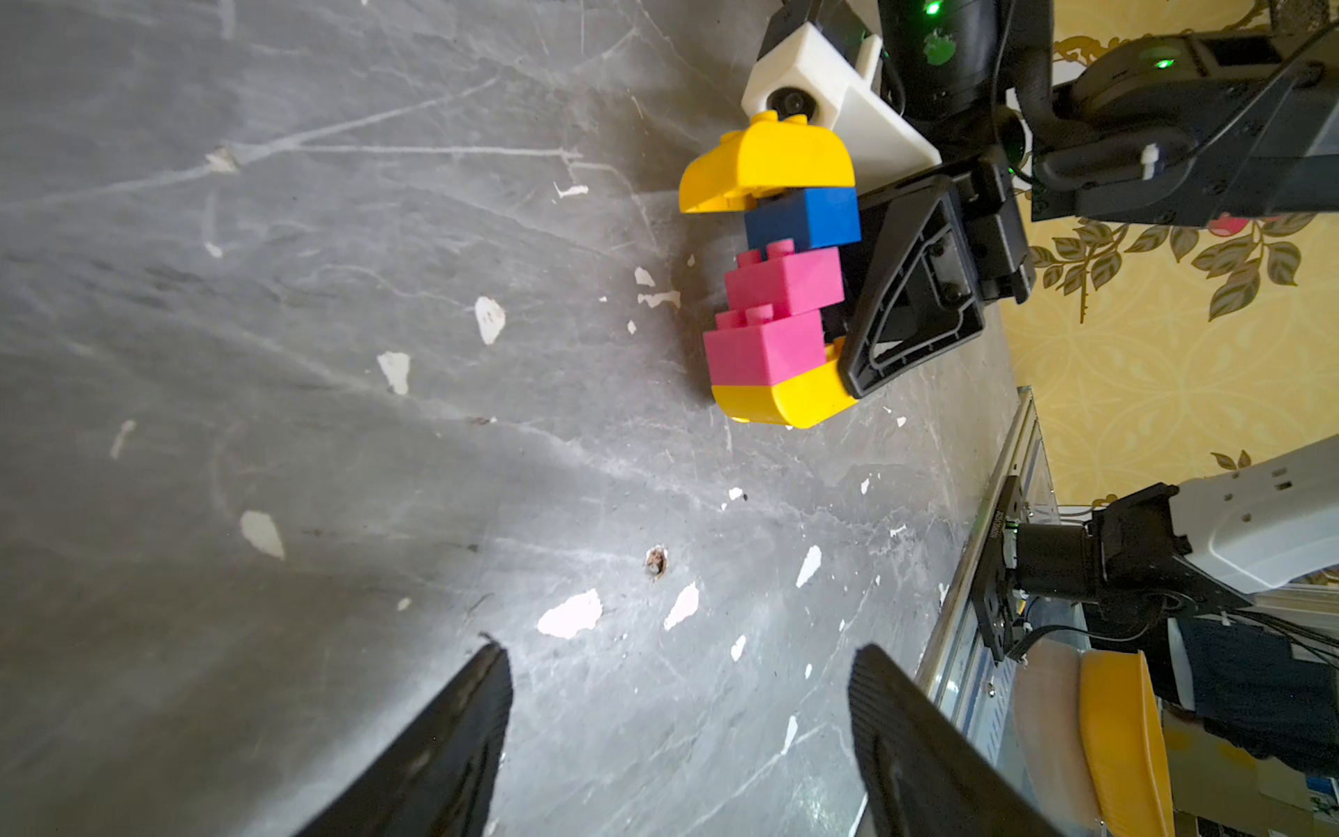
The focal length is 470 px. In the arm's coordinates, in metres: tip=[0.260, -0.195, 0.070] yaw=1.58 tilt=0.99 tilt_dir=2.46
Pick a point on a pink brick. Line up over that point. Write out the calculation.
Pink brick: at (755, 356)
Where the gripper would land: (533, 626)
Error right in the picture ≈ 0.053 m
Error up in the picture ≈ 0.080 m
Picture right, in the arm's axes = (cos(yaw), sin(yaw)) = (cos(1.58), sin(1.58)) = (-0.009, 1.000)
Picture up, in the arm's axes = (-sin(yaw), cos(yaw)) = (-1.000, -0.009)
Move = error right * picture right + error up * picture up = 0.053 * (-0.009, 1.000) + 0.080 * (-1.000, -0.009) = (-0.080, 0.052) m
Goal = tip + move = (0.260, -0.195) + (-0.080, 0.052) = (0.180, -0.143) m
Length of the move = sqrt((-0.080)^2 + 0.052^2) = 0.095 m
Lined up before the move (within 0.02 m)? 0.095 >= 0.02, so no
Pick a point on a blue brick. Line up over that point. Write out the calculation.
Blue brick: at (816, 216)
Where the gripper would land: (533, 626)
Error right in the picture ≈ 0.058 m
Error up in the picture ≈ 0.120 m
Picture right, in the arm's axes = (cos(yaw), sin(yaw)) = (cos(1.58), sin(1.58)) = (-0.009, 1.000)
Picture up, in the arm's axes = (-sin(yaw), cos(yaw)) = (-1.000, -0.009)
Move = error right * picture right + error up * picture up = 0.058 * (-0.009, 1.000) + 0.120 * (-1.000, -0.009) = (-0.121, 0.057) m
Goal = tip + move = (0.260, -0.195) + (-0.121, 0.057) = (0.139, -0.138) m
Length of the move = sqrt((-0.121)^2 + 0.057^2) = 0.134 m
Lined up before the move (within 0.02 m)? 0.134 >= 0.02, so no
